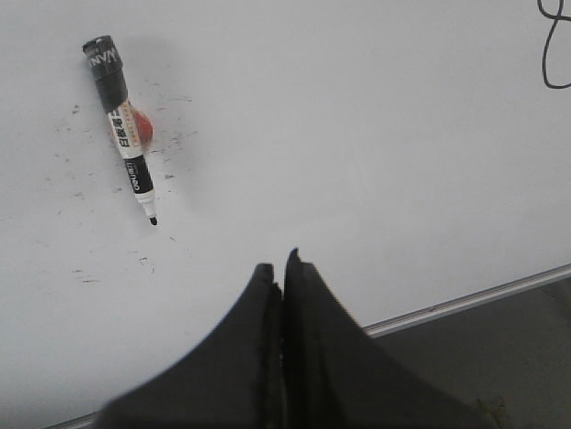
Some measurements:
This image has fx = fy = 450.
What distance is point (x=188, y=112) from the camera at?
0.337 metres
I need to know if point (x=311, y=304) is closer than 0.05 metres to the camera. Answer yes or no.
No
